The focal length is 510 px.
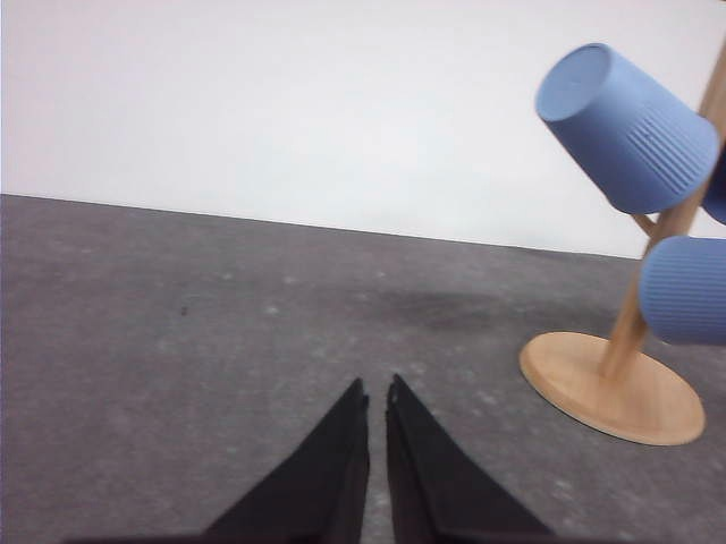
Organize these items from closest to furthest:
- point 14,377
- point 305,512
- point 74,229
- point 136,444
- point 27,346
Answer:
1. point 305,512
2. point 136,444
3. point 14,377
4. point 27,346
5. point 74,229

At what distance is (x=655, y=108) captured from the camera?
32.2 centimetres

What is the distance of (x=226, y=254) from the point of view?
60.3cm

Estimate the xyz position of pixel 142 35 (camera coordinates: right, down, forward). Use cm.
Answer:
(-28.1, -28.2, 61.9)

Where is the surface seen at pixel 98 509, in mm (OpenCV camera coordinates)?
(-144, 123, 267)

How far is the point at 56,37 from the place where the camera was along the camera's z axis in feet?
1.99

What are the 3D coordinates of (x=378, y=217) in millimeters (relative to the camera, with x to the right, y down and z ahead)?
(1, -81, 765)

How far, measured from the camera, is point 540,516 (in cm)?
31.3

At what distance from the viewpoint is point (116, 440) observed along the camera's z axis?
0.31 meters

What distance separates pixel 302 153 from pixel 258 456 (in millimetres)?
477

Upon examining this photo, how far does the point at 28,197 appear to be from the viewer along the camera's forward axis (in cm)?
66.9

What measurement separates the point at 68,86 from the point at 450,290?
0.53m

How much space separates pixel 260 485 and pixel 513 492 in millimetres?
291

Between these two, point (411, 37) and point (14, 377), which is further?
point (411, 37)

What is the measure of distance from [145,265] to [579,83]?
17.42 inches

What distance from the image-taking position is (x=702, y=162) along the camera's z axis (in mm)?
343

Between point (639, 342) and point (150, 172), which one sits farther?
point (150, 172)

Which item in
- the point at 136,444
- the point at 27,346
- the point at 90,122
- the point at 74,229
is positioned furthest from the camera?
the point at 90,122

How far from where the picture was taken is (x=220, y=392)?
0.37 m

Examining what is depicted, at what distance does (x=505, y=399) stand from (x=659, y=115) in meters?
0.24

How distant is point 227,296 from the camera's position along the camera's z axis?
50.8cm

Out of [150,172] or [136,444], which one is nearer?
[136,444]

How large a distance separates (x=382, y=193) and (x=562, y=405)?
42.2 cm
